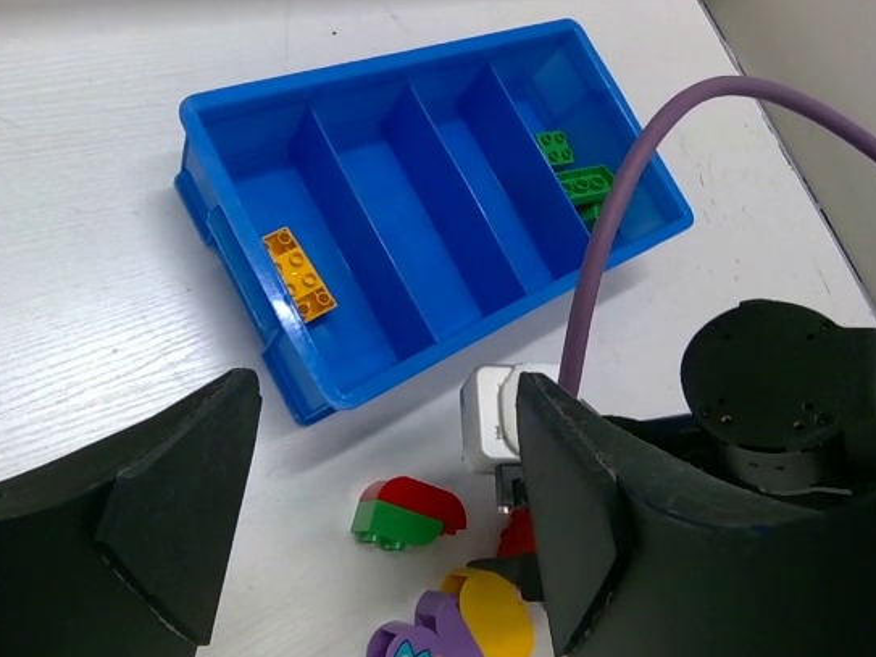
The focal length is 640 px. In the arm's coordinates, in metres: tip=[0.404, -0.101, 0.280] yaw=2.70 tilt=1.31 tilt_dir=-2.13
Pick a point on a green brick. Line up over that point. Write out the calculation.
Green brick: at (384, 525)
Spot straight below the gripper: (214, 500)
Offset right in the image ≈ 0.097 m
Offset up in the image ≈ -0.012 m
Image right, in the arm's axes = (cos(yaw), sin(yaw)) = (cos(2.70), sin(2.70)) = (-0.904, 0.427)
Image up, in the arm's axes = (-sin(yaw), cos(yaw)) = (-0.427, -0.904)
Move = offset right × image right + offset up × image up = 0.097 × (-0.904, 0.427) + (-0.012) × (-0.427, -0.904) = (-0.083, 0.052) m
Goal = tip + move = (0.404, -0.101) + (-0.083, 0.052) = (0.321, -0.049) m
Length of the move = √((-0.083)² + 0.052²) = 0.098 m
Lined up to begin with (within 0.02 m)? 0.098 ≥ 0.02, so no
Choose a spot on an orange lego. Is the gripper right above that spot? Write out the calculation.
Orange lego: at (307, 288)
Spot straight below the gripper: (214, 500)
Offset right in the image ≈ 0.039 m
Offset up in the image ≈ 0.135 m
Image right, in the arm's axes = (cos(yaw), sin(yaw)) = (cos(2.70), sin(2.70)) = (-0.904, 0.427)
Image up, in the arm's axes = (-sin(yaw), cos(yaw)) = (-0.427, -0.904)
Move = offset right × image right + offset up × image up = 0.039 × (-0.904, 0.427) + 0.135 × (-0.427, -0.904) = (-0.093, -0.105) m
Goal = tip + move = (0.404, -0.101) + (-0.093, -0.105) = (0.311, -0.206) m
Length of the move = √((-0.093)² + (-0.105)²) = 0.140 m
Lined up (within 0.02 m)? 0.140 ≥ 0.02, so no
